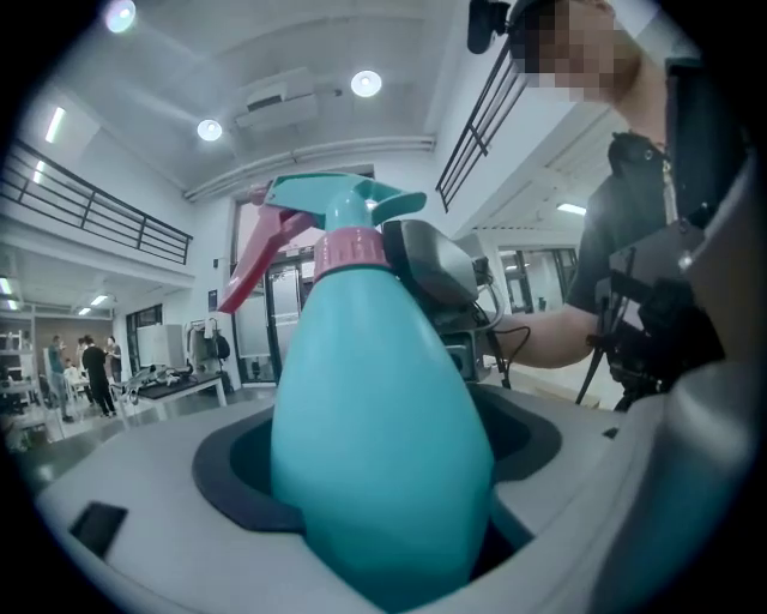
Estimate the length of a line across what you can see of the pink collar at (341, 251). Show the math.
True size ≈ 3.4 cm
Edge pixels: (314, 257), (382, 244)
Size in pixels = √((382 − 314)² + (257 − 244)²) = 69 px
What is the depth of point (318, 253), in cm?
8.2
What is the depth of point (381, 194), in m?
0.132
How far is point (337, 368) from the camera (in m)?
0.051
